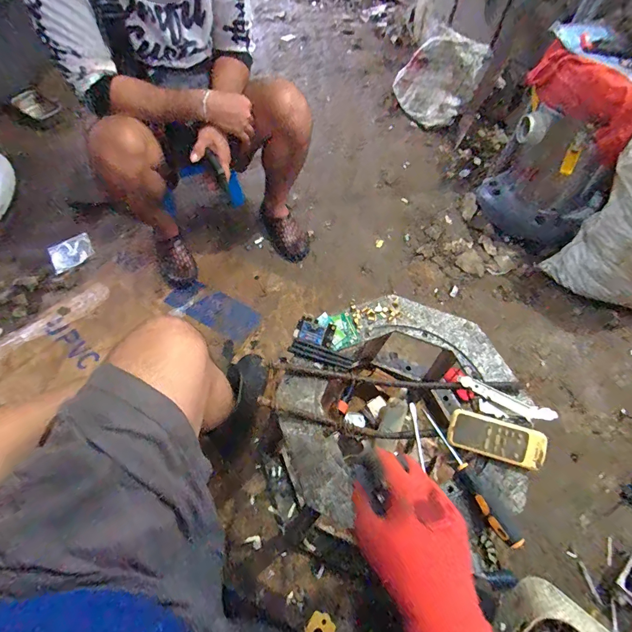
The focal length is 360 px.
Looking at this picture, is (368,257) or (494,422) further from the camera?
(368,257)

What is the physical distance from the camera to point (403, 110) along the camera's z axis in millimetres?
1566

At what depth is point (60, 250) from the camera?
44.56 inches

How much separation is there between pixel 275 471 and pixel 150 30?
3.230 feet

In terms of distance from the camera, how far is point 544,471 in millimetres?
866

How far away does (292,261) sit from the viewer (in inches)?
45.99

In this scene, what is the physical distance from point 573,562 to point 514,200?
1.095 meters

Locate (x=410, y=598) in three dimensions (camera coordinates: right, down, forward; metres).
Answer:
(0.071, 0.212, 0.270)

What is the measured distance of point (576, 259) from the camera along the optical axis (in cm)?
109.2

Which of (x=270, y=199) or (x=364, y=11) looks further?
(x=364, y=11)

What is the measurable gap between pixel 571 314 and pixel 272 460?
3.215ft

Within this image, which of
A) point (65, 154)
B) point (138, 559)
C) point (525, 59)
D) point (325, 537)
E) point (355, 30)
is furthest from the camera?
point (355, 30)

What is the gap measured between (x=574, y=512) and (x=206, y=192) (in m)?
1.305

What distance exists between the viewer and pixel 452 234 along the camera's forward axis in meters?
1.285

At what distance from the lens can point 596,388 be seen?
96.0cm

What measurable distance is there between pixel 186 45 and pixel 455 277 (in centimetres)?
96.6

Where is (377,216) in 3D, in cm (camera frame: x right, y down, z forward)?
(22.4, -36.0, 130.0)

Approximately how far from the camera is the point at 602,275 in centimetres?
103.0

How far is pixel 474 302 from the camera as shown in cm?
112.3

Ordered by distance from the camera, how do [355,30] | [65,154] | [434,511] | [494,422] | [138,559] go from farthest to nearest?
[355,30]
[65,154]
[494,422]
[138,559]
[434,511]

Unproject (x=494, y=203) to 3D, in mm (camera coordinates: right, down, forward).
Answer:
(658, -414, 1322)

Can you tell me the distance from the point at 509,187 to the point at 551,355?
647 millimetres

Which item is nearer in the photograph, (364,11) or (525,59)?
(525,59)
